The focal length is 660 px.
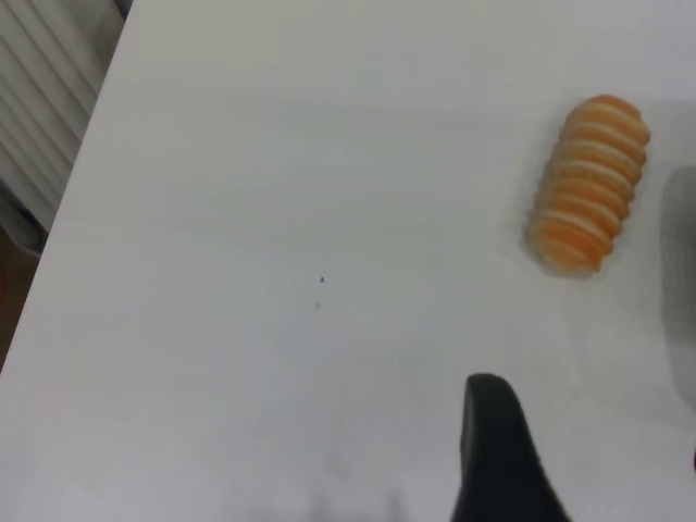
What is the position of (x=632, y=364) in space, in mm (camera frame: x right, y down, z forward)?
(190, 66, 461)

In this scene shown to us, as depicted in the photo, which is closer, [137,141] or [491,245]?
[491,245]

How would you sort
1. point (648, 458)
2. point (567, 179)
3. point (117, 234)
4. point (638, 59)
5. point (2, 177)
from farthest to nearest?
point (2, 177), point (638, 59), point (117, 234), point (567, 179), point (648, 458)

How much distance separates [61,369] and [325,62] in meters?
0.320

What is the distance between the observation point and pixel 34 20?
624 millimetres

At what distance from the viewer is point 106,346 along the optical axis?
0.478m

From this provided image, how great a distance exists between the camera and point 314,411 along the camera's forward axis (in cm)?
45.4

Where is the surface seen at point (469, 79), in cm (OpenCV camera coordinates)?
(9.5, -15.7, 55.6)

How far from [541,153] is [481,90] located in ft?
0.245

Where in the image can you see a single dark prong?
[496,456]

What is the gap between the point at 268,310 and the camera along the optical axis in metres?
0.484

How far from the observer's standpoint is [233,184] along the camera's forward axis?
0.525m

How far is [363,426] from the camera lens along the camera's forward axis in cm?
44.9

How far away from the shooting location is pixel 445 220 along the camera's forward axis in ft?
1.664

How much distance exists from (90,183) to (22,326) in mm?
122

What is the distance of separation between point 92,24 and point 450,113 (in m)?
0.391

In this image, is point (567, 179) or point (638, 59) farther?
point (638, 59)

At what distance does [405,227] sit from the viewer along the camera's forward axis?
506 millimetres
